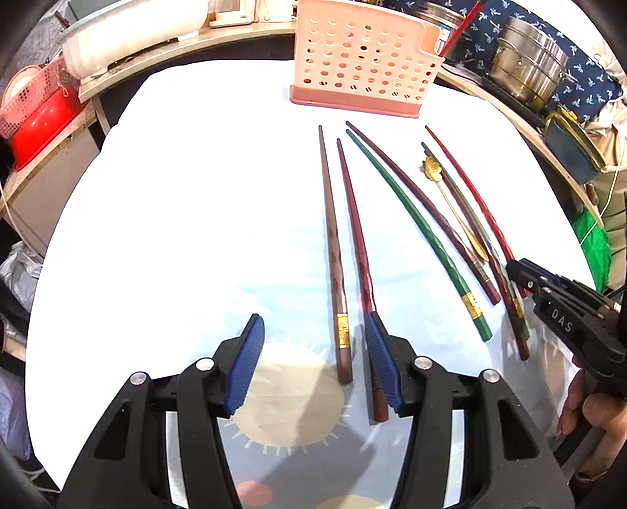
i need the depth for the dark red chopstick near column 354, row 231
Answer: 16.9cm.
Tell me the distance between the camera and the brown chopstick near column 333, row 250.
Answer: That's 15.8cm.
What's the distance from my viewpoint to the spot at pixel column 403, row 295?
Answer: About 14.8cm.
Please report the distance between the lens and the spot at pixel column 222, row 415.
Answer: I'd estimate 6.2cm.
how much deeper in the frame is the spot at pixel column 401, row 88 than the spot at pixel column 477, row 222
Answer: 5.2cm more distance.
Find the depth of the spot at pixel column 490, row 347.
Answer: It's about 13.2cm away.
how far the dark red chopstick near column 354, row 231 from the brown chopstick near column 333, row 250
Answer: About 2.4cm.
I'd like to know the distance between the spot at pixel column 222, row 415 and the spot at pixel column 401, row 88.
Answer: Around 34.9cm, point to point.
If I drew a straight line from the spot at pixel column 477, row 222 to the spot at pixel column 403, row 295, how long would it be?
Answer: roughly 11.8cm
